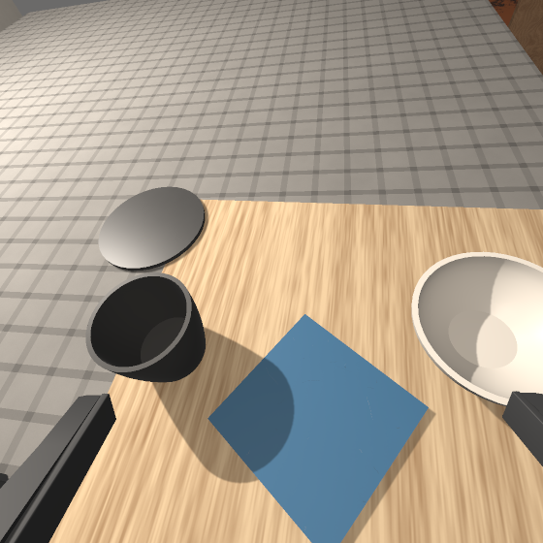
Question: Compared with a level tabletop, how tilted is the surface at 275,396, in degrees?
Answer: 0 degrees.

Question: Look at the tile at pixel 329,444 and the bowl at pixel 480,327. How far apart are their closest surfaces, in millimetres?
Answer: 22 mm.

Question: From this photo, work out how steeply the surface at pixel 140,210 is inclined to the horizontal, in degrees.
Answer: 0 degrees.

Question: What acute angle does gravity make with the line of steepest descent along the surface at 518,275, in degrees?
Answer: 30 degrees.

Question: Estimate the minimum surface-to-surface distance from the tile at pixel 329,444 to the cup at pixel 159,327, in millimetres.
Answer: 30 mm.

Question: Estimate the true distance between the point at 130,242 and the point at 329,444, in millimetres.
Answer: 234 mm.

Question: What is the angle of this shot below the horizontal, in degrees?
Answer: 55 degrees.

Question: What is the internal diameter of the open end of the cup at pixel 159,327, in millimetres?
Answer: 58 mm.

